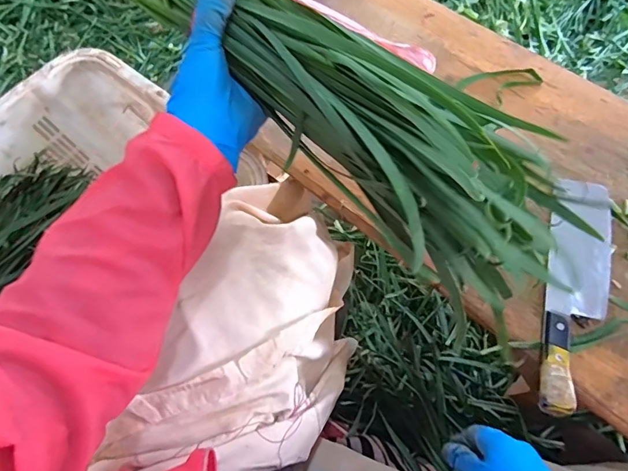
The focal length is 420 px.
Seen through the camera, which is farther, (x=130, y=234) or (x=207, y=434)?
(x=207, y=434)

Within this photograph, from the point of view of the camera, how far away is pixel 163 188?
0.312 meters

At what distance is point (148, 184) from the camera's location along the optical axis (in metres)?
0.311

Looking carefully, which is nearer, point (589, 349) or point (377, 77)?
point (377, 77)

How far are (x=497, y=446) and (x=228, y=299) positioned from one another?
283 mm

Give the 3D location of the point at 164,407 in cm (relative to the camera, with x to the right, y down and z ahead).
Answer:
(-13.4, 15.5, 40.6)

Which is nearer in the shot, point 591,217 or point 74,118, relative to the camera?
point 591,217

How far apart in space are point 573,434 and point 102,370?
2.179 ft

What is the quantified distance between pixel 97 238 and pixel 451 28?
1.944 feet

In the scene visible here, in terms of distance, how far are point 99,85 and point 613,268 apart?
0.851 m

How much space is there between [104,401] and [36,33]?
4.363 feet

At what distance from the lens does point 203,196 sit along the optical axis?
32.6cm

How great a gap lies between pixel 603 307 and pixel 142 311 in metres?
0.458

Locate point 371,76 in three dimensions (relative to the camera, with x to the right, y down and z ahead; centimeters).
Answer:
(4.3, -11.8, 30.5)

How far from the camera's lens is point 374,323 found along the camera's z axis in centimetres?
82.0

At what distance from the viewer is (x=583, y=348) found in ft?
1.456

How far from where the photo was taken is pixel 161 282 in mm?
332

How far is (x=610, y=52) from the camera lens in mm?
1037

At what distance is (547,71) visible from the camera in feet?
1.931

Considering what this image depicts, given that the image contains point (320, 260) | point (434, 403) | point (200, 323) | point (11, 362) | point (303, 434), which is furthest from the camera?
point (434, 403)

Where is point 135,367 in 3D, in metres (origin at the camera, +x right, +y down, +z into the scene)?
(-0.133, 0.099, 0.335)

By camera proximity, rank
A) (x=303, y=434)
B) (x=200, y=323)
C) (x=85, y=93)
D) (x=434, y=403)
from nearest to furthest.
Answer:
(x=200, y=323), (x=303, y=434), (x=434, y=403), (x=85, y=93)

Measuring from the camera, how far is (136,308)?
0.327 m
